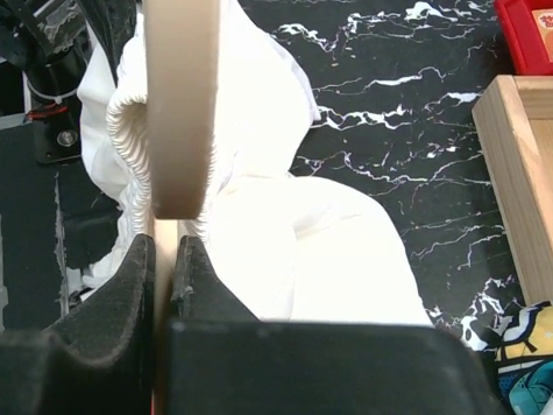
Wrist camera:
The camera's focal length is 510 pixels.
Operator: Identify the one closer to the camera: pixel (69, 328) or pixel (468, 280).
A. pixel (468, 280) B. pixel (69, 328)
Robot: B.
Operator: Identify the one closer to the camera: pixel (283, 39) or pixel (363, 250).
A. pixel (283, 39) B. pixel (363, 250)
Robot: B.
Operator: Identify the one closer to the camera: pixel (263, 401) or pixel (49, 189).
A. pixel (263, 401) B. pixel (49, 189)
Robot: A.
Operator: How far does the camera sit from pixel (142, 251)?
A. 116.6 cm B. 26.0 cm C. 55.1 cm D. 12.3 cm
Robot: D.
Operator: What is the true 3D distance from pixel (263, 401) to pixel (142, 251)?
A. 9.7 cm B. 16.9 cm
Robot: A.
